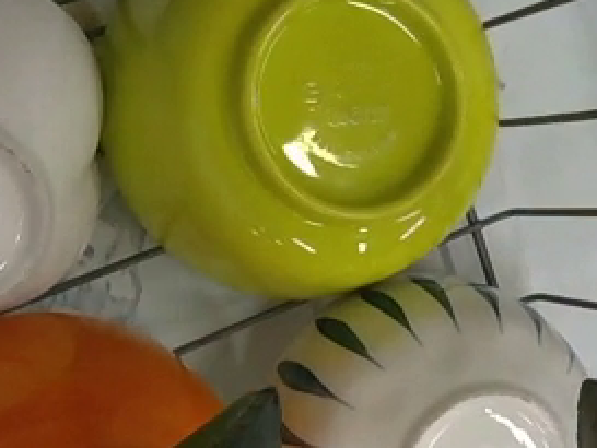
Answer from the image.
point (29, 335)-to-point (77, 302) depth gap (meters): 0.051
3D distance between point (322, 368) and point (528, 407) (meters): 0.058
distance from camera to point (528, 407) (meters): 0.228
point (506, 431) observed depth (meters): 0.226
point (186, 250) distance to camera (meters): 0.237
